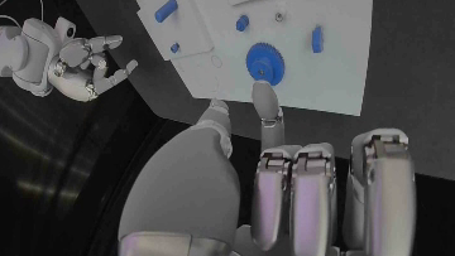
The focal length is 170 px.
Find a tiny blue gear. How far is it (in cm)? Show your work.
Pixel: (263, 59)
Endpoints: (246, 57), (285, 69)
Span in pixels = √((285 - 246)² + (69 - 57)²) = 41 px
True span ≈ 5.9 cm
Distance from the camera = focal length × true span / span in pixels = 170 × 5.9 / 41 = 24.5 cm
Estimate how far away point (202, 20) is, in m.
0.24
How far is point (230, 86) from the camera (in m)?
0.34
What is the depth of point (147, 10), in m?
0.26
